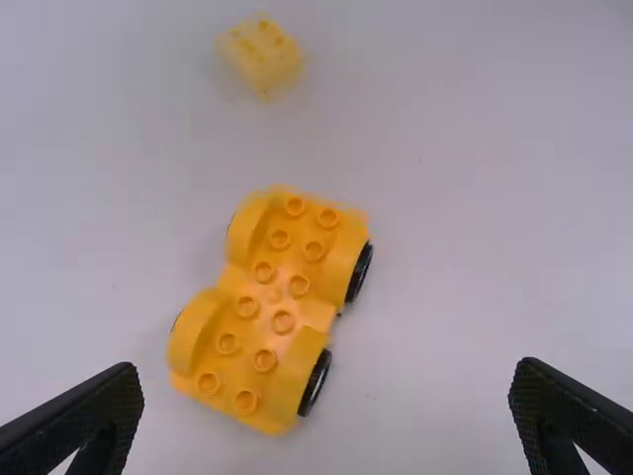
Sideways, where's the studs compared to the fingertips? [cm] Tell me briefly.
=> Maybe 1.7 cm to the left.
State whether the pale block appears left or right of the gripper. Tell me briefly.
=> For the pale block, it's left.
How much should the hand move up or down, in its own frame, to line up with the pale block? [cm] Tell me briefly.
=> Moving 7.1 cm up aligns it.
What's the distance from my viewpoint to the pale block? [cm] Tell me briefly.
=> Looks like 21.4 cm.
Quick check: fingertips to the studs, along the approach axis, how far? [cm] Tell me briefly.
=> 5.5 cm more.
